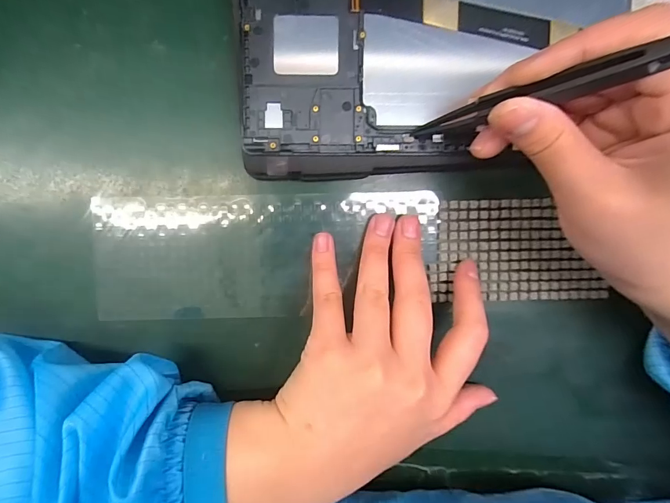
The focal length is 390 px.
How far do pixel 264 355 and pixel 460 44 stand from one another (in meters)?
0.194

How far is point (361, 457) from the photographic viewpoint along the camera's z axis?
18.0 centimetres

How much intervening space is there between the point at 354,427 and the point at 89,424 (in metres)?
0.114

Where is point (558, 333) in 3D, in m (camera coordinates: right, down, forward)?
(0.131, 0.049, 0.246)

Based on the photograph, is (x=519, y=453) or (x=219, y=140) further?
(x=519, y=453)

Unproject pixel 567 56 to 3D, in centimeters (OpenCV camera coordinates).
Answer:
(8.1, -6.9, 14.6)

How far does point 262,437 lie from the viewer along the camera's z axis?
0.175 metres

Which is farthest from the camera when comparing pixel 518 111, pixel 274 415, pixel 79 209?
pixel 79 209

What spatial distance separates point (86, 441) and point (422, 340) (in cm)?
15.5

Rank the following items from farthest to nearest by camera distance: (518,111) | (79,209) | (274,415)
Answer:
1. (79,209)
2. (274,415)
3. (518,111)

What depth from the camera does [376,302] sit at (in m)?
0.199

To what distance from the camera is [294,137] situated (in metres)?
0.190

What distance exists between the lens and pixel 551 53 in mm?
148

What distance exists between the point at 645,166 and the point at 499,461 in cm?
18.5

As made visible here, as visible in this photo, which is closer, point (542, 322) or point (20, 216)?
point (20, 216)

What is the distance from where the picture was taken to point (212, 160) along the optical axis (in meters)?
0.210

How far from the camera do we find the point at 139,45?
0.201 meters

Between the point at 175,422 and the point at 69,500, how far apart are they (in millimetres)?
48

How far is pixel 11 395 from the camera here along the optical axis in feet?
0.553

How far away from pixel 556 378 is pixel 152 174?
0.877 feet

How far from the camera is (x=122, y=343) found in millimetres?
214

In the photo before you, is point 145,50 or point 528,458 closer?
point 145,50

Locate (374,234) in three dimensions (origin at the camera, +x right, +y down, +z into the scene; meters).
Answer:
(0.020, -0.009, 0.216)
